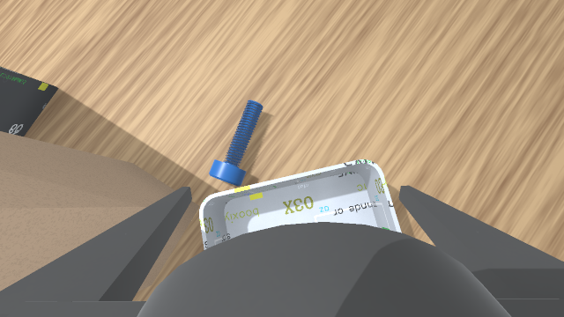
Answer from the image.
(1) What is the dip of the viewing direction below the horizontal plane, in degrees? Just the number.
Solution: 78
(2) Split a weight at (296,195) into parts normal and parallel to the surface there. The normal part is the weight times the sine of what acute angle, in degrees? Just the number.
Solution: 90
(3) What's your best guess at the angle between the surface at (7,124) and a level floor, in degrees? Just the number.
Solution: 59
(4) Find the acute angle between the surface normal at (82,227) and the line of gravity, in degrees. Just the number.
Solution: 90
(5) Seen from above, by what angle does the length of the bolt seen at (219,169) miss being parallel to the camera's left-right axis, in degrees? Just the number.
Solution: 69
